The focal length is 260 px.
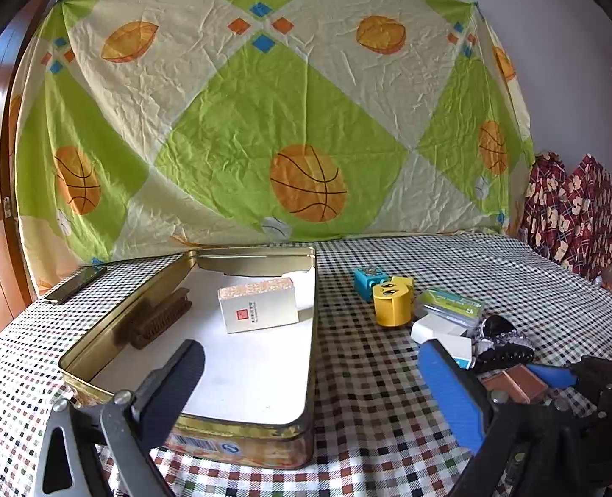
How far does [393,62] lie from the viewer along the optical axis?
460mm

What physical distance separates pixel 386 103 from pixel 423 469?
60.5cm

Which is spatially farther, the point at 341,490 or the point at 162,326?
the point at 162,326

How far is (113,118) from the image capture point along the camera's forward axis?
37.8 cm

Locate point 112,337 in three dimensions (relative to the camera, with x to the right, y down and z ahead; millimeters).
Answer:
(-191, 83, 192)

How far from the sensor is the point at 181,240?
20.09 inches

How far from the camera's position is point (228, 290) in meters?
0.252

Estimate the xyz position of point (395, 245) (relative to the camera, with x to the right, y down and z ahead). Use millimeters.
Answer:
(196, -9, 547)

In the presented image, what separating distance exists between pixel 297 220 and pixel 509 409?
500 millimetres

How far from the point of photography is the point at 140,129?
0.402m

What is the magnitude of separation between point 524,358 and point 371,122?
0.500 m

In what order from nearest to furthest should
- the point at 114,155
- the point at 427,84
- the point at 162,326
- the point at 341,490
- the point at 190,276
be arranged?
the point at 341,490
the point at 162,326
the point at 190,276
the point at 114,155
the point at 427,84

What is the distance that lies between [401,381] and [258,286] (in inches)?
6.46

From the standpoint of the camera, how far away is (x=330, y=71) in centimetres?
44.6

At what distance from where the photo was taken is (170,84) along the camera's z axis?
0.384m

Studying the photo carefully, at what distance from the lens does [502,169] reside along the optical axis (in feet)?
1.886

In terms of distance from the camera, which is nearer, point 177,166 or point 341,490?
point 341,490
